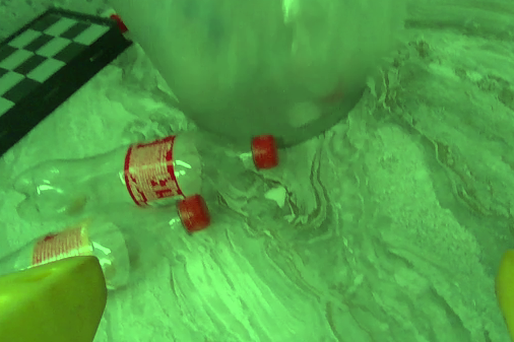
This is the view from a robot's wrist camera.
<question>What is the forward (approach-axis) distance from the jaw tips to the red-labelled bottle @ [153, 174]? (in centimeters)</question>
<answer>I'd say 21.5cm.</answer>
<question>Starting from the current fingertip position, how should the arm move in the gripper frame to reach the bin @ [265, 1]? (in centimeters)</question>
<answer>The move is 2.1cm left, 3.4cm up and 19.8cm forward.</answer>
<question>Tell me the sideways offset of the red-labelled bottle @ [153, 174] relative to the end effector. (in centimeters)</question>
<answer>Approximately 12.1cm left.</answer>
